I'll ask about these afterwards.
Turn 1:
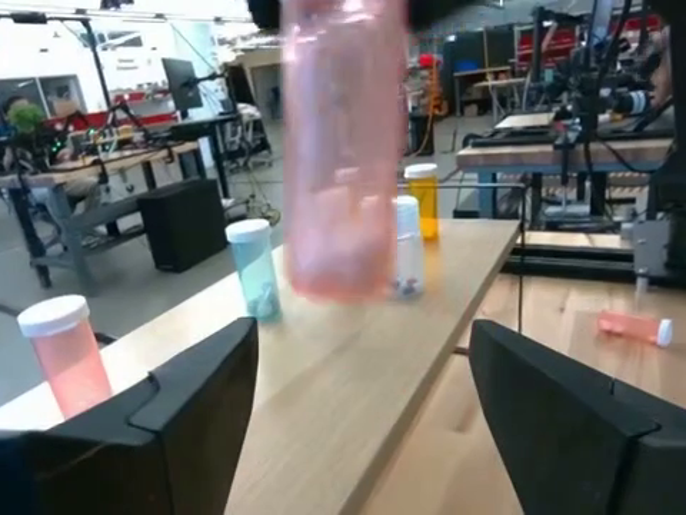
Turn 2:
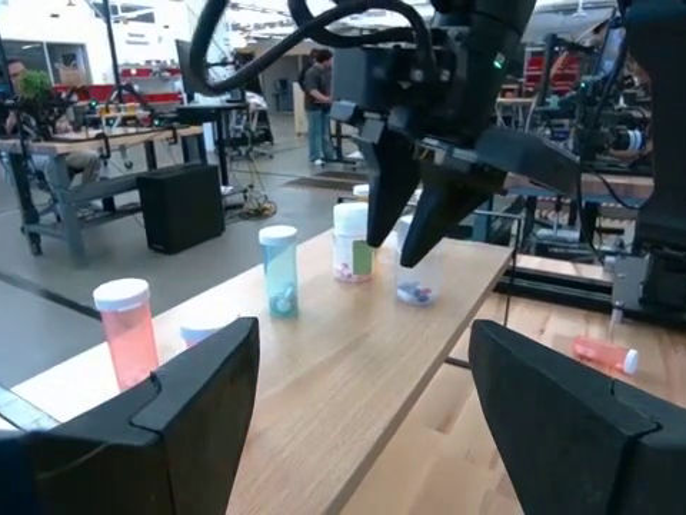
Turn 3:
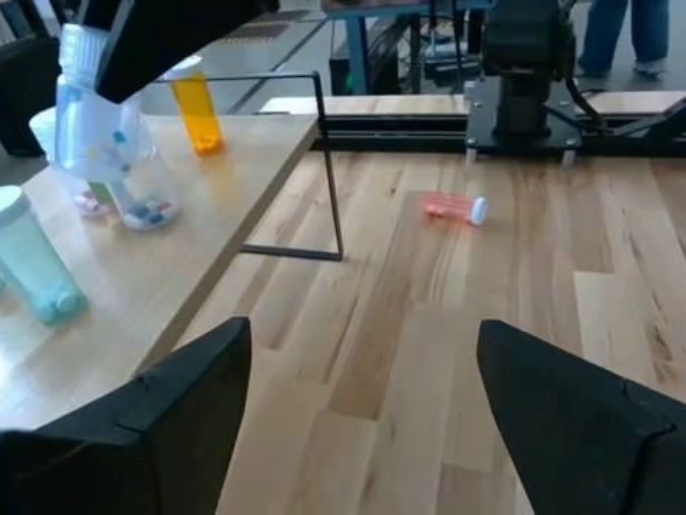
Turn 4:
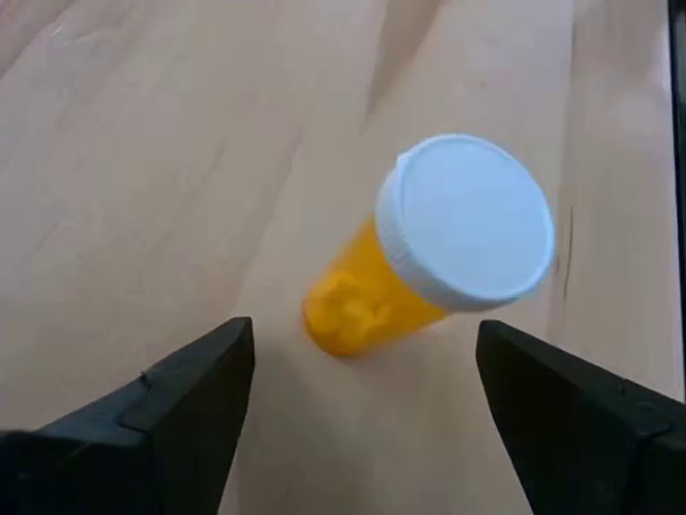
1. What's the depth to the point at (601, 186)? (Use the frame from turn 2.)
150.8 centimetres
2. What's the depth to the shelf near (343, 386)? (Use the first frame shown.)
22.1 centimetres
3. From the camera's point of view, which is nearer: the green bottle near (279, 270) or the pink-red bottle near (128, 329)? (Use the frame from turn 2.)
The pink-red bottle
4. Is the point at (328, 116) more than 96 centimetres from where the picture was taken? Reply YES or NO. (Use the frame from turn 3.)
NO
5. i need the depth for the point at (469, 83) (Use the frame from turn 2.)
27.8 centimetres
